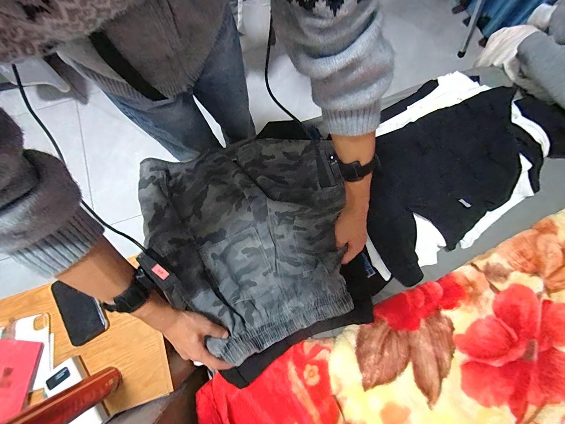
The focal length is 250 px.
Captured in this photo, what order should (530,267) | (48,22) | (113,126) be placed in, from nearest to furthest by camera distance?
(48,22)
(530,267)
(113,126)

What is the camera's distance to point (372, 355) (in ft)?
1.957

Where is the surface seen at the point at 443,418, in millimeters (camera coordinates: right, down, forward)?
(374, 480, 576)

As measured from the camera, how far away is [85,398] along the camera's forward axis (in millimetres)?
443

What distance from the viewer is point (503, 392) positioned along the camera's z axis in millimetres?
592

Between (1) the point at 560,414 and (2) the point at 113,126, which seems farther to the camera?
(2) the point at 113,126

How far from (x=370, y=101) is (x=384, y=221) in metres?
0.449

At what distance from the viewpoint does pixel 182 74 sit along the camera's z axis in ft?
1.694

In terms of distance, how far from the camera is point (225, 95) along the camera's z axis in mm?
706

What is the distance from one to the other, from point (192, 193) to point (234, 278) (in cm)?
23.4

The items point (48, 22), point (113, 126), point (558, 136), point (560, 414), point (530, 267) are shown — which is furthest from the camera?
point (113, 126)

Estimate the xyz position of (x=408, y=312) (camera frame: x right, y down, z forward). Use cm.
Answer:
(33.0, 26.4, 65.3)

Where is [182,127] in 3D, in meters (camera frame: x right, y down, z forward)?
(-0.272, -0.231, 0.675)

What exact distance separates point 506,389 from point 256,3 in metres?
2.117

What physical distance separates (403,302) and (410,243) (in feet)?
0.524

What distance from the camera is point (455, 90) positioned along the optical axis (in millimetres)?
785

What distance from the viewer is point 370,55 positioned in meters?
0.265

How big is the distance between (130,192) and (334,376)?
1.427m

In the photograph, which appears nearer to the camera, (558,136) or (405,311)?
(405,311)

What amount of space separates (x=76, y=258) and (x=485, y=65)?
1311 mm

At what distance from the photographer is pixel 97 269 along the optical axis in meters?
0.334

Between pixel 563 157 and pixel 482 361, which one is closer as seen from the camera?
pixel 482 361

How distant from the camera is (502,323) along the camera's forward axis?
634 mm
